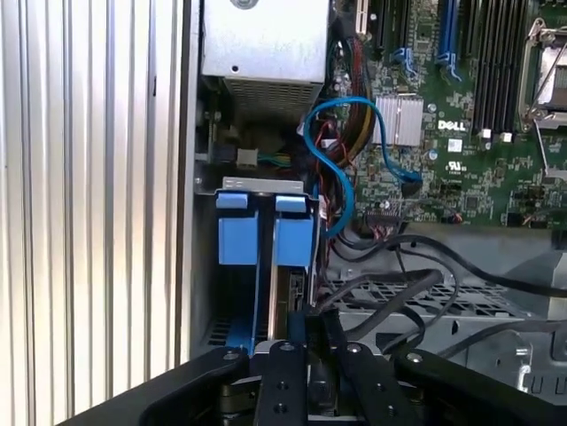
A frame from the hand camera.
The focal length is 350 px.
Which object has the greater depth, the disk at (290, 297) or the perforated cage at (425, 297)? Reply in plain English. That would be the perforated cage.
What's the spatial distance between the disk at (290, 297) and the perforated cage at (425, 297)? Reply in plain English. Straight line: 158 mm.
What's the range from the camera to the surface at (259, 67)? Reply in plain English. The surface at (259, 67) sits about 176 mm away.
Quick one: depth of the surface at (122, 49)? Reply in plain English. Somewhere near 328 mm.
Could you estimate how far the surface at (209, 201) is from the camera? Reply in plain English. 197 mm from the camera.
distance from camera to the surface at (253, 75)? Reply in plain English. 176 mm.
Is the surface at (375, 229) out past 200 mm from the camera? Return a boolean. true
